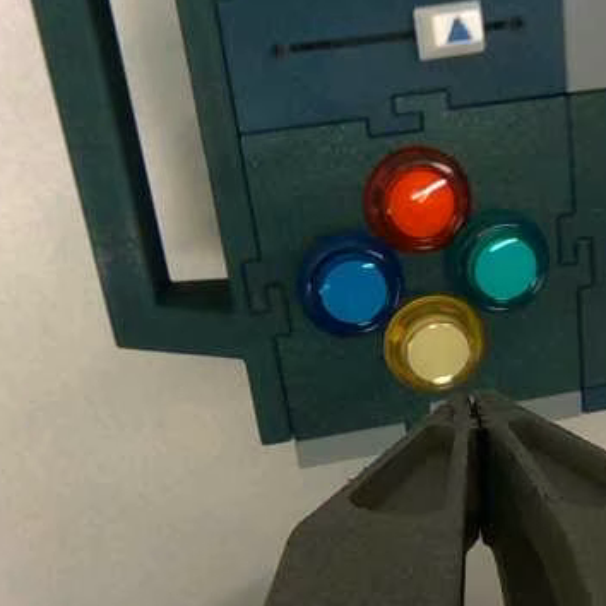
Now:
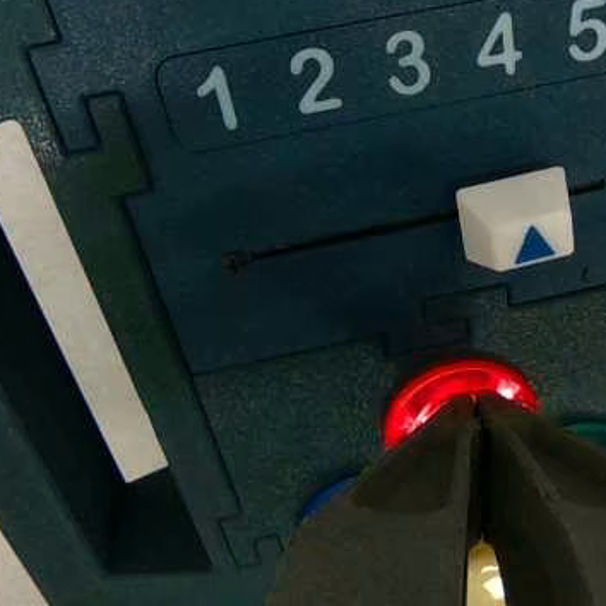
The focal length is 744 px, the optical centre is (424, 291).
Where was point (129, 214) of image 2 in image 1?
[217, 10]
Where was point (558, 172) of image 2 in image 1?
[476, 2]
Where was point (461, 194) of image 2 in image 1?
[417, 12]
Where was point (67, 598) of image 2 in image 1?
[126, 323]
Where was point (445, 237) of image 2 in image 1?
[408, 50]
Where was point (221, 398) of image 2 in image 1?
[257, 155]
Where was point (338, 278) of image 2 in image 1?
[339, 71]
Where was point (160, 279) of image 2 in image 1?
[229, 58]
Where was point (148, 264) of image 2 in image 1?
[223, 46]
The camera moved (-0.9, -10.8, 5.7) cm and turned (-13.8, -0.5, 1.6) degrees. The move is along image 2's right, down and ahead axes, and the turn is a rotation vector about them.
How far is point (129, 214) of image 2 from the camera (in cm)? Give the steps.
Match in image 1: (217, 10)
Lens distortion: small
With the camera's turn undone = (217, 10) rotated by (13.8, 0.5, -1.6) degrees = (185, -212)
Parallax in y = -212 − 214 = -426 px
Pixels from centre = -212 − 291 = -503 px
Depth = (focal length × move down − pixels from centre × move ahead) ÷ parallax = (744 × (-10.8) − (-503) × 5.7) ÷ (-426) = (-8035.2 − (-2867.1)) ÷ (-426) = -5168.1 ÷ (-426) = 12.1 cm
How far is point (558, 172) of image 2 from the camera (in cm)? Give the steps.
Match in image 1: (476, 2)
Lens distortion: small
With the camera's turn undone = (476, 2) rotated by (13.8, 0.5, -1.6) degrees = (478, -233)
Parallax in y = -233 − 172 = -405 px
Pixels from centre = -233 − 291 = -524 px
Depth = (focal length × move down − pixels from centre × move ahead) ÷ parallax = (744 × (-10.8) − (-524) × 5.7) ÷ (-405) = (-8035.2 − (-2986.8)) ÷ (-405) = -5048.4 ÷ (-405) = 12.5 cm
